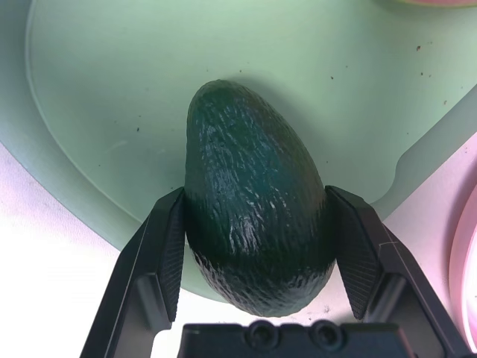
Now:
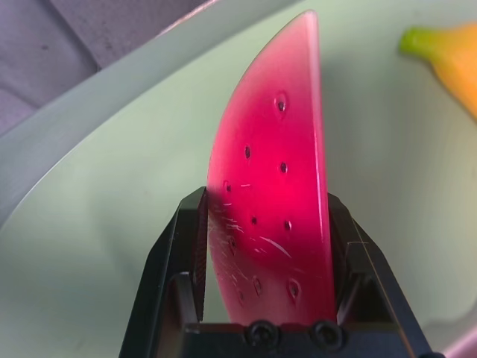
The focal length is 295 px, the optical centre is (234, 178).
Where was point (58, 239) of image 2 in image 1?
[111, 27]
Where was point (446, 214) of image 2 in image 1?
out of view
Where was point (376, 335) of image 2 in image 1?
on the gripper
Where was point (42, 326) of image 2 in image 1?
[116, 123]
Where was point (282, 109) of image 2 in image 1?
out of view
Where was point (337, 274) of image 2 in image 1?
on the gripper
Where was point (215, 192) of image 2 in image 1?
moved
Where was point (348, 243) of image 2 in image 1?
on the gripper
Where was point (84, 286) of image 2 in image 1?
[147, 76]
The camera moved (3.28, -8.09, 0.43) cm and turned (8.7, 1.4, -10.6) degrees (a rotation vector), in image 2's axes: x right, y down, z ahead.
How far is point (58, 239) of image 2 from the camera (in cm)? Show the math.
Match in image 1: (111, 27)
Lens distortion: small
With the camera's turn undone = (111, 27) rotated by (-8.7, -1.4, 10.6) degrees = (135, 60)
Parallax in y = 60 − 239 = -179 px
Pixels from centre = 60 − 178 = -118 px
Depth = (focal length × move down − pixels from centre × move ahead) / parallax = (295 × (-8.09) − (-118) × 0.43) / (-179) = (-2386.55 − (-50.74)) / (-179) = -2335.81 / (-179) = 13.0 cm
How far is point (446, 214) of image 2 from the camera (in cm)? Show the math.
Match in image 1: out of view, so can't triangulate
Depth by eye ≈ 14.7 cm
